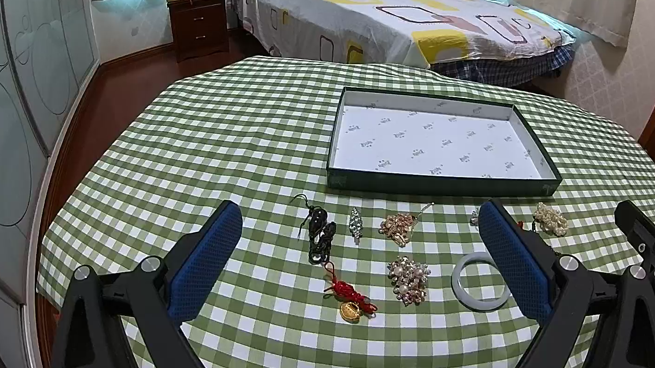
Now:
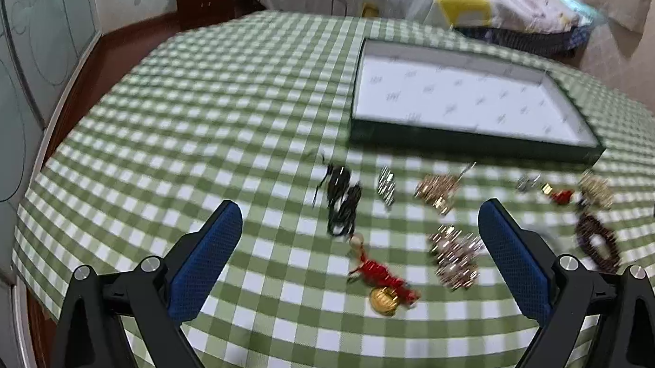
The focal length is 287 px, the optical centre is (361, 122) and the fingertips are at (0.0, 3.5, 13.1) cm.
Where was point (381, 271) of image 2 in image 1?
[348, 289]
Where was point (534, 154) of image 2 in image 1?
[492, 190]
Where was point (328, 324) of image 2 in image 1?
[309, 328]
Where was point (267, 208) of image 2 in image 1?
[262, 243]
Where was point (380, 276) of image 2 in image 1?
[347, 293]
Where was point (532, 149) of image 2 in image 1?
[490, 186]
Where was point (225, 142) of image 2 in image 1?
[227, 188]
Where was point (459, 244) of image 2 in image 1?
[411, 269]
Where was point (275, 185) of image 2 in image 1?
[268, 224]
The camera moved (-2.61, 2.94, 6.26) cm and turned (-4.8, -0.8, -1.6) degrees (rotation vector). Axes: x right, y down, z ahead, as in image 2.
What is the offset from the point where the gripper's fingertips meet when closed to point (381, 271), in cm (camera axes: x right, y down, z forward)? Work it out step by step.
Match in image 1: (348, 289)
Lens distortion: too large to triangulate
Depth by eye ≈ 17.8 cm
Right of the camera ≈ 1.4 cm
Down from the camera ≈ 10.2 cm
From the fingertips = (right, down, depth) - fingertips = (1.4, 10.2, 17.8) - (0.0, 3.5, 13.1) = (1.4, 6.7, 4.7) cm
Between the fingers? no
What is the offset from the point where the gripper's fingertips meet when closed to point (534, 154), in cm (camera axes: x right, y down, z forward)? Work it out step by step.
Match in image 1: (492, 190)
Lens distortion: too large to triangulate
Depth by eye ≈ 28.3 cm
Right of the camera ≈ 19.7 cm
Down from the camera ≈ 3.6 cm
From the fingertips = (right, down, depth) - fingertips = (19.7, 3.6, 28.3) - (0.0, 3.5, 13.1) = (19.7, 0.1, 15.2) cm
Between the fingers? no
